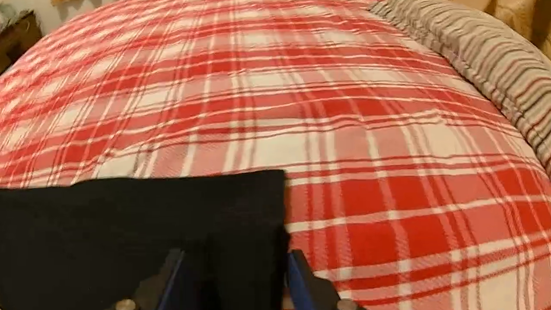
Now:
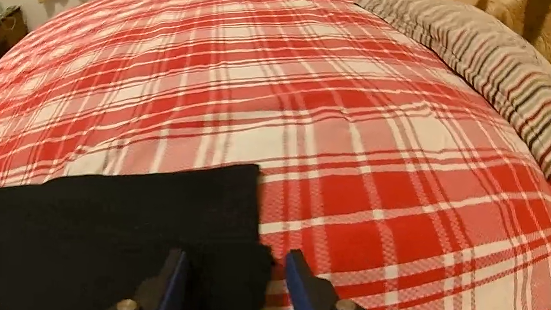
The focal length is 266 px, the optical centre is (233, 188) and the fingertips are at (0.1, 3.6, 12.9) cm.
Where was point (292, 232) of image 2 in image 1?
[316, 230]
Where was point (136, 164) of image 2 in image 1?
[167, 168]
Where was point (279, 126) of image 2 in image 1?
[301, 133]
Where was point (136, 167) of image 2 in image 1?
[167, 170]
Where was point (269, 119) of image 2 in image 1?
[292, 126]
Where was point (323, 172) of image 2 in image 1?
[343, 177]
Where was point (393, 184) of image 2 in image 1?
[406, 187]
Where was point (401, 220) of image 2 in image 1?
[413, 220]
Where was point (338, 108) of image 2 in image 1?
[355, 116]
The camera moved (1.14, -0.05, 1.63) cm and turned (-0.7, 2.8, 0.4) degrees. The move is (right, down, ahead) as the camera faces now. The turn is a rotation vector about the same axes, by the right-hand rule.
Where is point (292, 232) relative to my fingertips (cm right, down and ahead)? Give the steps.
Same point in image 1: (316, 230)
Lens distortion: too large to triangulate
Depth ≈ 15.0 cm
Right of the camera = (x - centre x) × depth / focal length = (292 - 233) × 15.0 / 266 = 3.3 cm
Down from the camera = (y - centre y) × depth / focal length = (232 - 188) × 15.0 / 266 = 2.5 cm
Offset = (right, down, depth) - fingertips = (3.3, 2.5, 15.0) - (0.1, 3.6, 12.9) = (3.2, -1.1, 2.1) cm
Between the fingers? no
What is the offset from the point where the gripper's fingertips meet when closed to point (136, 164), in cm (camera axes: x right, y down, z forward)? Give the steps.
Same point in image 1: (167, 168)
Lens distortion: too large to triangulate
Depth ≈ 22.2 cm
Right of the camera ≈ -8.5 cm
Down from the camera ≈ -2.1 cm
Offset = (right, down, depth) - fingertips = (-8.5, -2.1, 22.2) - (0.1, 3.6, 12.9) = (-8.6, -5.7, 9.3) cm
Between the fingers? no
